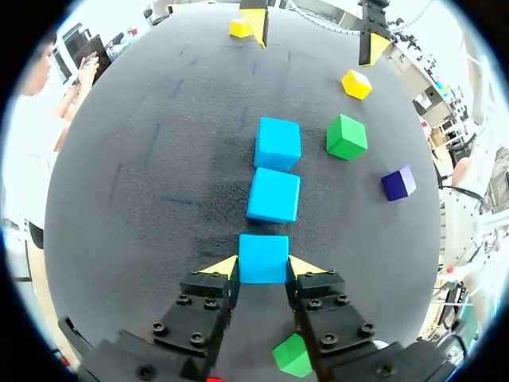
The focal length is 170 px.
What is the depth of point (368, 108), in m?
0.188
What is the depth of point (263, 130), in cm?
11.4
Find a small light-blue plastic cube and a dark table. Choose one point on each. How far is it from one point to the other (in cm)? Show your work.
Small light-blue plastic cube: pixel (263, 255), depth ≈ 9.3 cm
Dark table: pixel (159, 159), depth ≈ 12.7 cm
Offset across the image ≈ 11.3 cm
Depth offset = 12.7 − 9.3 = 3.4 cm
Total distance = √(offset across the image² + depth offset²) = √(11.3² + 3.4²) = 11.8 cm
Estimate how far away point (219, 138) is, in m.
0.139
